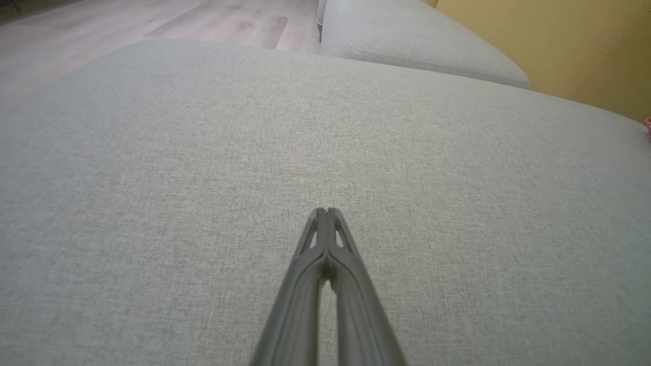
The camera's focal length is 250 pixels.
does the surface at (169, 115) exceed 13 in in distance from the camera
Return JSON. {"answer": false}
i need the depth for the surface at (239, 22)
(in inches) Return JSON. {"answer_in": 70.8}
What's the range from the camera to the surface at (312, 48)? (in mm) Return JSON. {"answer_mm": 1599}
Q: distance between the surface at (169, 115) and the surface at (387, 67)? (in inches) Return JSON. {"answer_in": 12.6}
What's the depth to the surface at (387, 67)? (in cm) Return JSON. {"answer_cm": 38.9}
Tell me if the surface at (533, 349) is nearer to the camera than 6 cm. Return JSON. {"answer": false}
